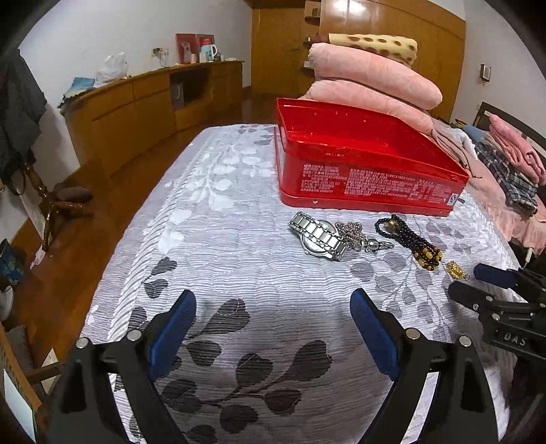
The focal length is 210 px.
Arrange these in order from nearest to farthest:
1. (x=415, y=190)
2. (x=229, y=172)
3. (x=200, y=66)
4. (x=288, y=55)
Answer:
(x=415, y=190), (x=229, y=172), (x=200, y=66), (x=288, y=55)

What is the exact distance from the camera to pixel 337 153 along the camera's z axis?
0.538ft

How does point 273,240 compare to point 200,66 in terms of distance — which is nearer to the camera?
point 273,240

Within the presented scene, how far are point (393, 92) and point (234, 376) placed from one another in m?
1.07

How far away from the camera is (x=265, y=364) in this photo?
107mm

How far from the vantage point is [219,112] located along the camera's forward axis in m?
2.05

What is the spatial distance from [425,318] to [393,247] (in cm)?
7.5

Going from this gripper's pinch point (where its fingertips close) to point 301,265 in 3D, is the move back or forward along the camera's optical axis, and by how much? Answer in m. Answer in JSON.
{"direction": "forward", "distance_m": 0.029}

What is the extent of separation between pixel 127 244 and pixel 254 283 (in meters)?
0.13

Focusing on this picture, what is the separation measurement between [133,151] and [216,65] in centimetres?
132.1

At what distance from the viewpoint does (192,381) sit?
0.09 metres

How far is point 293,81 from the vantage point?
2969mm

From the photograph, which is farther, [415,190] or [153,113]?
[153,113]

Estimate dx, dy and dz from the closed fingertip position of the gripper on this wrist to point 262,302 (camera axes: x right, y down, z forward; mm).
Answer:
(-7, 12, 7)

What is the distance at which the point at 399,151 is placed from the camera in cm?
33.9

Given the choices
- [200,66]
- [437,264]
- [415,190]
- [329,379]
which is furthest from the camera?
[200,66]

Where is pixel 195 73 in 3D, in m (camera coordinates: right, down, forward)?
(-0.805, -1.648, 1.592)

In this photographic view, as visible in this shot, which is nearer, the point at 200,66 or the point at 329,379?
the point at 329,379

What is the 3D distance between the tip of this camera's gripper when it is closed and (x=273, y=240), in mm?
54

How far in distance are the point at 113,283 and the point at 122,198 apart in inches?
45.90

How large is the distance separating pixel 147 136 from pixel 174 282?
162.0 centimetres

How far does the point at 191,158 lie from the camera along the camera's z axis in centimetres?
27.6

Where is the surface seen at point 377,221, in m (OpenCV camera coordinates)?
(0.109, -0.012, 0.201)

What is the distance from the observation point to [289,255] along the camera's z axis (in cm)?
16.5

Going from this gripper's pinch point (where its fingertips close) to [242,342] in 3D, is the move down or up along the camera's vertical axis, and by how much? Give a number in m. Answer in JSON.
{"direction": "down", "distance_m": 0.033}

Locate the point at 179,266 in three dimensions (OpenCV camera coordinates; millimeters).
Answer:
(-73, 27, 151)

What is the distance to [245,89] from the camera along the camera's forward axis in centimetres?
309.9
